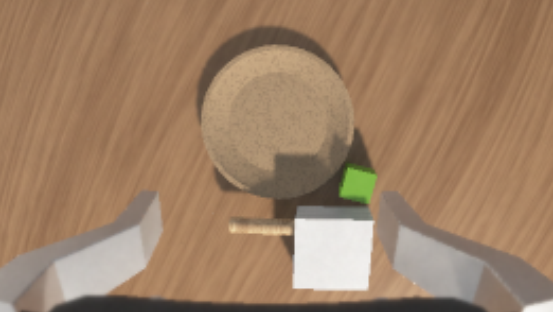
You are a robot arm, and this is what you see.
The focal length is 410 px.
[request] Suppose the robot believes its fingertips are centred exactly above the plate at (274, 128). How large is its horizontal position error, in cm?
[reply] 2.9
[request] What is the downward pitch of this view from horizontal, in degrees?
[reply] 78
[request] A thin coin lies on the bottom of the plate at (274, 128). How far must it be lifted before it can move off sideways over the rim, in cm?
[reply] 1.0
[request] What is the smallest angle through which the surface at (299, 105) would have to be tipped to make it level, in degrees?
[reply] 0
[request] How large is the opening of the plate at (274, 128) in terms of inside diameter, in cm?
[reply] 13.9
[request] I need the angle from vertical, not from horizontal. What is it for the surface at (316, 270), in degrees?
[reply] 90
